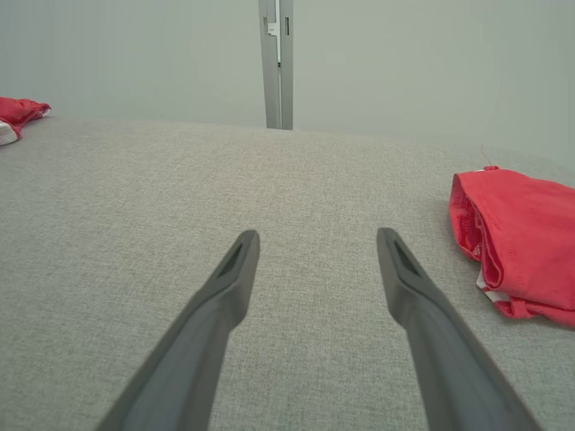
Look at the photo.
Comparing the surface at (283,354) and the surface at (447,187), the more distant object is the surface at (447,187).
A straight line from the surface at (308,255) to the surface at (447,187) would be 0.193 metres long.
The nearer to the camera, of the surface at (308,255) and the surface at (299,190), is the surface at (308,255).
The surface at (148,136) lies at roughly 0.439 metres from the camera.
The distance between the lens and the surface at (0,194) is 0.317 metres.
In camera coordinates, the surface at (70,64) has a depth of 0.825 metres.
The distance from the surface at (70,64) to the surface at (148,136) is 0.629 metres.
